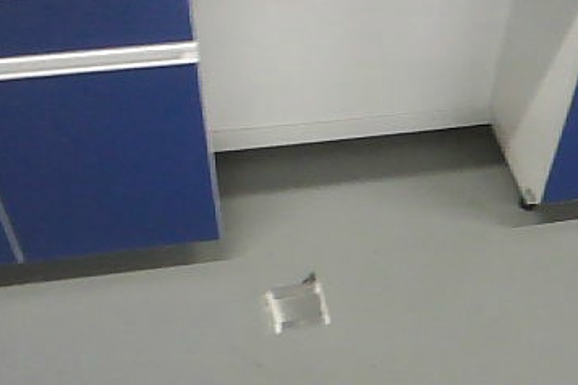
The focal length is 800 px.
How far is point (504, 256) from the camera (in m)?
1.72
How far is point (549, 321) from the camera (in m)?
1.62
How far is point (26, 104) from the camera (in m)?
1.31
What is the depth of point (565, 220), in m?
1.78
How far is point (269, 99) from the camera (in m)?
1.79
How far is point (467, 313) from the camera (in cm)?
162.8
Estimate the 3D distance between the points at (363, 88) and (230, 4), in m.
0.37
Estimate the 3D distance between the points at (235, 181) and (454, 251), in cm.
55.3
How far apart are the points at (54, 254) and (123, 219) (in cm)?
16.9
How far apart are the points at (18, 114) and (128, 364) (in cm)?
50.5
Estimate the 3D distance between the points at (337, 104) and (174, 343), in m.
0.68
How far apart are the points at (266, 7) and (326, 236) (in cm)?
49.4
